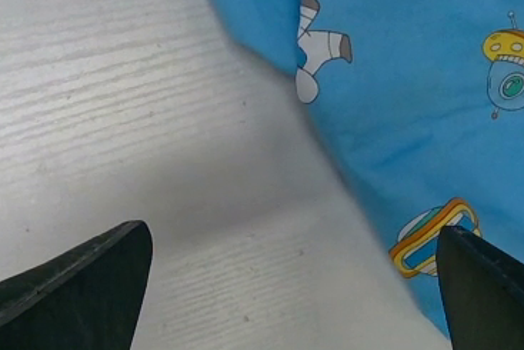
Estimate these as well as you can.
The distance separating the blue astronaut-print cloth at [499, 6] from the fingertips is 7.6 inches.
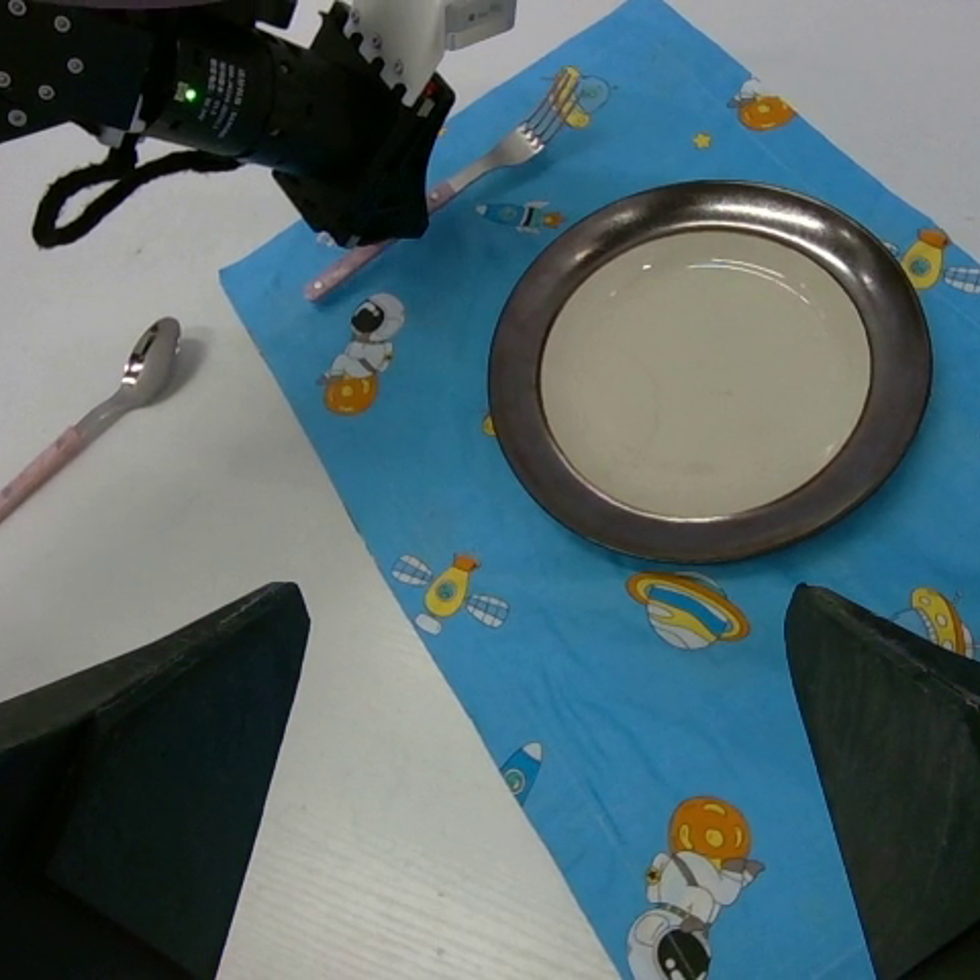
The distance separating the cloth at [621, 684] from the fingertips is 9.9 inches.
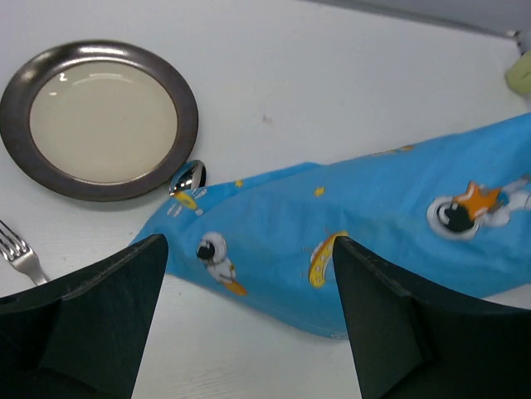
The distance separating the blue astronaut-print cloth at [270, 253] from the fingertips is 6.9 inches.
